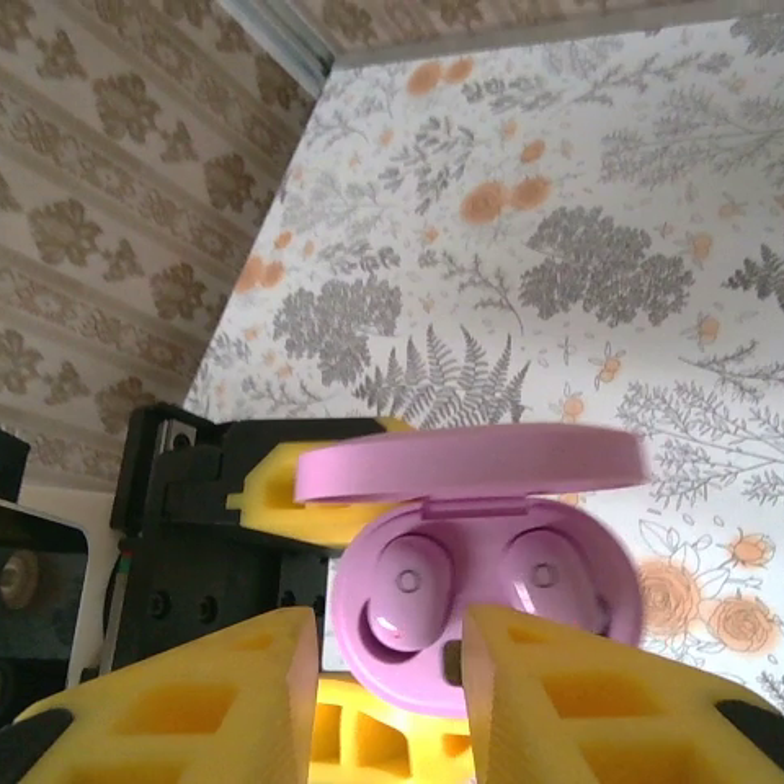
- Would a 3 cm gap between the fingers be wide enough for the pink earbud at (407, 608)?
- yep
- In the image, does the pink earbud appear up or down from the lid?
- down
